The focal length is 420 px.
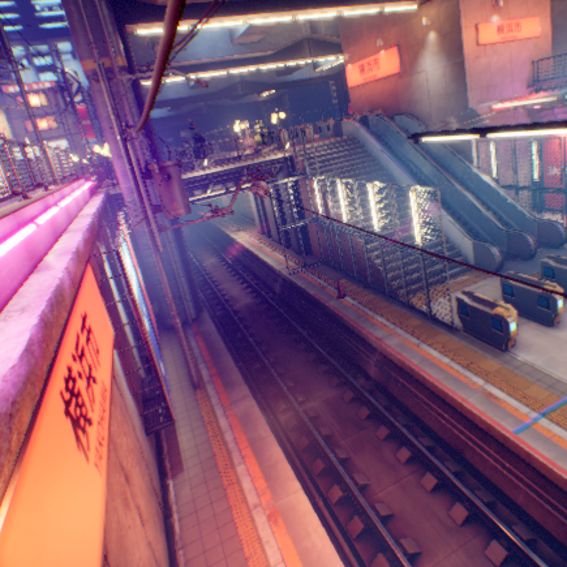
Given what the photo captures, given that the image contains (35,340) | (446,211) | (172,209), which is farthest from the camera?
(446,211)

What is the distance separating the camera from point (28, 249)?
6280mm

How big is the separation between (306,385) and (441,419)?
197 inches

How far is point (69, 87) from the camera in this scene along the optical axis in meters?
30.3

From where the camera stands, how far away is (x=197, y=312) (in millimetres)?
19784

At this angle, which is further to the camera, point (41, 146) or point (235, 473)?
point (41, 146)

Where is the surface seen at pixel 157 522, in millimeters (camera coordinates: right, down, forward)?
(-2224, 4235, 8380)

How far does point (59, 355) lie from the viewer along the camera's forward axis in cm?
449

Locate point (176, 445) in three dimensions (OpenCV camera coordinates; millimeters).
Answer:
(-2757, 4190, 12002)

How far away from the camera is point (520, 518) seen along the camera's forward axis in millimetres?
9266

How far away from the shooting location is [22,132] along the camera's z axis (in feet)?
180

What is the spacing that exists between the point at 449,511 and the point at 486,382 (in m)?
3.35

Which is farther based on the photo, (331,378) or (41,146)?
(331,378)

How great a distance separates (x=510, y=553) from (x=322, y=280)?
13.4 m

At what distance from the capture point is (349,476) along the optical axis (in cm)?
1119

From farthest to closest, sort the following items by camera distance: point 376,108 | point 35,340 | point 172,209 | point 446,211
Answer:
point 376,108 → point 446,211 → point 172,209 → point 35,340

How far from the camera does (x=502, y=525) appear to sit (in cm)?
866

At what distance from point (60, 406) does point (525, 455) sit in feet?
30.2

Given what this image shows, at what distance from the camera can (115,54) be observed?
15349 mm

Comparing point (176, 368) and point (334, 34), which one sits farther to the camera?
point (334, 34)

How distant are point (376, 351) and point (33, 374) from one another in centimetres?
1254

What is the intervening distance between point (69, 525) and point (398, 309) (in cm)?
1393

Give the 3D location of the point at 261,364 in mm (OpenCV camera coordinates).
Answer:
(-768, 3041, 16970)
